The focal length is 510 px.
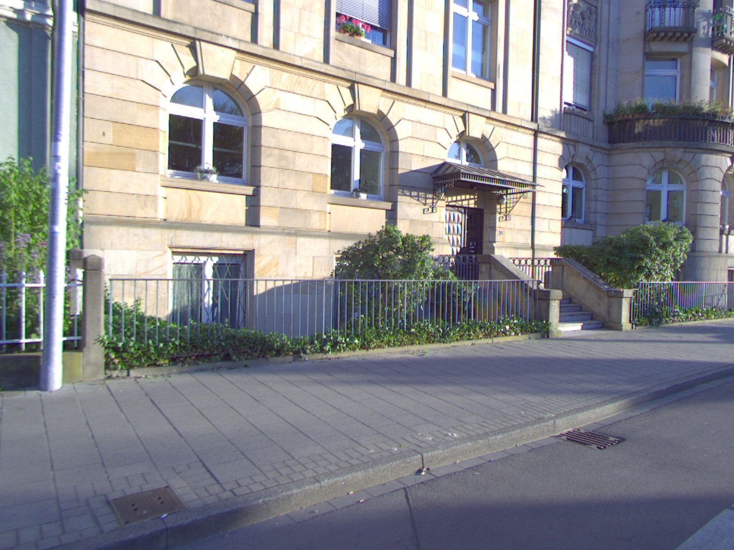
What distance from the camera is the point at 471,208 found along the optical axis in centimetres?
1451

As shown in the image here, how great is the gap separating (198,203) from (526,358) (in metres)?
6.60

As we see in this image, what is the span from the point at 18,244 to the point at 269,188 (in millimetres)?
4929

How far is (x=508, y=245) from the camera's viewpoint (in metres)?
14.8

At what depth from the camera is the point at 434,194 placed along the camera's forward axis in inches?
521

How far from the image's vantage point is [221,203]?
10255 millimetres

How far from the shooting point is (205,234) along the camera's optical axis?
9.89 meters

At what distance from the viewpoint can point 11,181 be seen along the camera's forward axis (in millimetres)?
7206

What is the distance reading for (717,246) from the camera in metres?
17.3

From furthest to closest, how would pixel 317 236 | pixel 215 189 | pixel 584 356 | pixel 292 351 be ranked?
pixel 317 236 → pixel 215 189 → pixel 584 356 → pixel 292 351

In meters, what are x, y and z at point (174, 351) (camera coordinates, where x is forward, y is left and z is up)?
(6.11, 2.28, -0.87)

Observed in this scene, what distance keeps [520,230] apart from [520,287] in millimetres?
4711

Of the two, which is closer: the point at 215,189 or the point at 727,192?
the point at 215,189

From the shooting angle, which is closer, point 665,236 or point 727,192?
point 665,236

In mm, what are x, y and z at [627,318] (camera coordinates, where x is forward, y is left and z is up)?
(11749, -5966, -968)

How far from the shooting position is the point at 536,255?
15517 mm

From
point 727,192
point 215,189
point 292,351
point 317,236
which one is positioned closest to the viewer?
point 292,351

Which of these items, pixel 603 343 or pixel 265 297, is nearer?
pixel 603 343

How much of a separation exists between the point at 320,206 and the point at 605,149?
37.3 ft

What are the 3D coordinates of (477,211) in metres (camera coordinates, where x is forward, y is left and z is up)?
(14.70, -3.16, 1.75)

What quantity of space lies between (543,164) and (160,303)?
11.7 metres

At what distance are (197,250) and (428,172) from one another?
611 centimetres

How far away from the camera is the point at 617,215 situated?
692 inches
